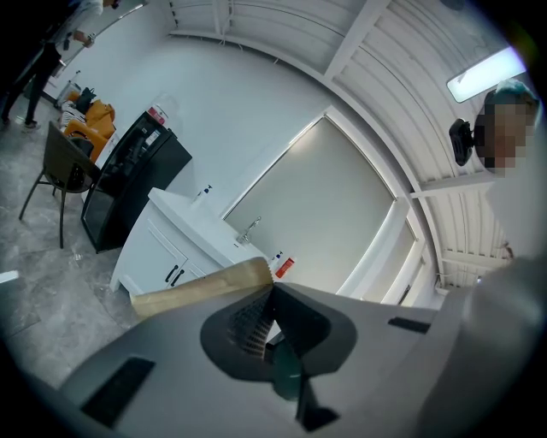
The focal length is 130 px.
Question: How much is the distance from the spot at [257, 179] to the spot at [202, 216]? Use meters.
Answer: 0.618 meters

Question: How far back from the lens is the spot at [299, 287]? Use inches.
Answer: About 3.7 inches.

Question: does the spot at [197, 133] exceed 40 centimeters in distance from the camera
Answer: yes

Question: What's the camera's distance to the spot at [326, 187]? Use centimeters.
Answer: It's 134.2 centimeters away.

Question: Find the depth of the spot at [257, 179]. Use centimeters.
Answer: The depth is 121.7 centimeters.

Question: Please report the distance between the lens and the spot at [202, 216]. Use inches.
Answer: 34.5 inches or so.

